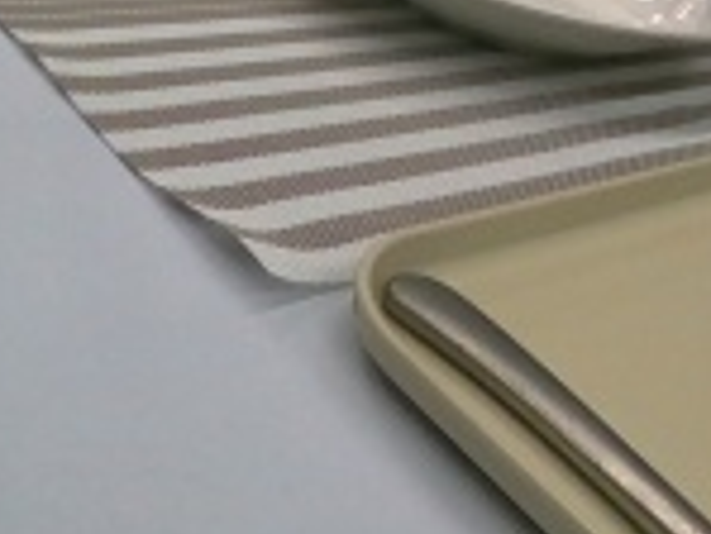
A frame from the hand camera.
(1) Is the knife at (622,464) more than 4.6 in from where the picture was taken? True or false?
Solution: True
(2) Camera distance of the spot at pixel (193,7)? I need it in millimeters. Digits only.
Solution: 381
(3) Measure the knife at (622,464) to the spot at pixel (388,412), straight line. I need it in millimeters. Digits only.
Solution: 47
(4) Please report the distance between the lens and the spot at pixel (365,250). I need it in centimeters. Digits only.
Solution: 27
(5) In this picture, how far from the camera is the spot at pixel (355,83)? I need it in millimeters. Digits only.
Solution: 357
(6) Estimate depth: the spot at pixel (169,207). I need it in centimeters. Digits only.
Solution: 26
